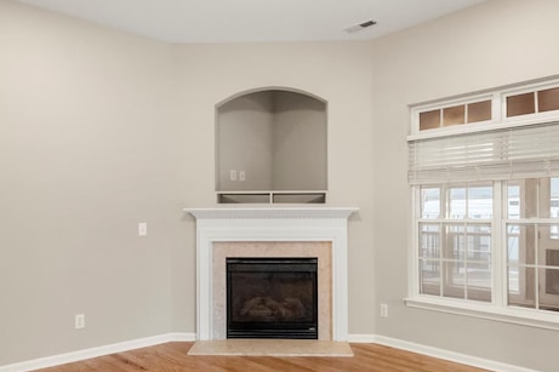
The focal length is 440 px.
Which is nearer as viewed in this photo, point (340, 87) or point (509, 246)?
point (509, 246)

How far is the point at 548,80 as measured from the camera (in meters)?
3.29

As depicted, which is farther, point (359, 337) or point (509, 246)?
point (359, 337)

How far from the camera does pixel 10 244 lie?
3.35m

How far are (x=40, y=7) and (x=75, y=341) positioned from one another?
2.76 metres

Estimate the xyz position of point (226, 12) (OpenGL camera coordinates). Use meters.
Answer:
(-0.44, 1.43, -3.71)

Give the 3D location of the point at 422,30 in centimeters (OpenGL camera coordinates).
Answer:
(126, 137, -397)

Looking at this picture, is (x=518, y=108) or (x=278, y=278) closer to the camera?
(x=518, y=108)

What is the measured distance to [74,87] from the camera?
376cm

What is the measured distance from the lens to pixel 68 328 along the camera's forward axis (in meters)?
3.60

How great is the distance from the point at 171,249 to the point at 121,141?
112 centimetres

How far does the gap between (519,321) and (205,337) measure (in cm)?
269

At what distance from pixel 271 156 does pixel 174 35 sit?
1.70 metres

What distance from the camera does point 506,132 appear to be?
347 centimetres

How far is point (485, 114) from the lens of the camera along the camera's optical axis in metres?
3.65

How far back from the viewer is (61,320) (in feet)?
11.7

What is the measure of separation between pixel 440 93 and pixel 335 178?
119 centimetres

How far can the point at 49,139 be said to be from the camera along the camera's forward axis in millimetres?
3587

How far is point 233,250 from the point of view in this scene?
426cm

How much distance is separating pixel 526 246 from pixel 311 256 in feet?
5.96

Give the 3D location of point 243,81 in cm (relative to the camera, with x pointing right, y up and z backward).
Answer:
(-36, 101, -432)
